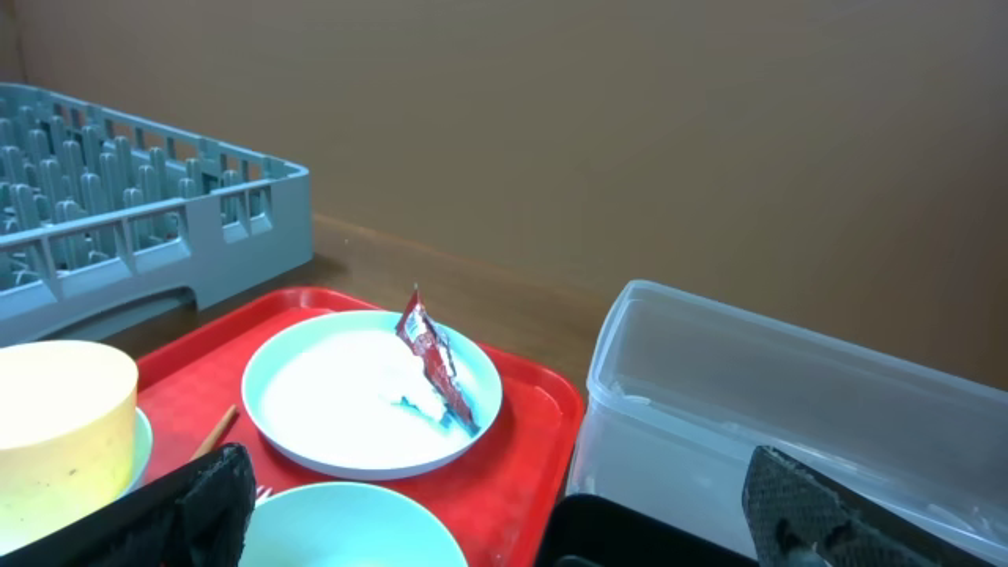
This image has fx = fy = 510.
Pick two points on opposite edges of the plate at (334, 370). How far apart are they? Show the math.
Real size ~ 17.9 cm
Opposite edges: (243, 395), (501, 395)
Apparent size = 501 - 243 = 258 px
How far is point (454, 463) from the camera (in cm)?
34.1
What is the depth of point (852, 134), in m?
0.49
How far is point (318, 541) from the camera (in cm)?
24.8
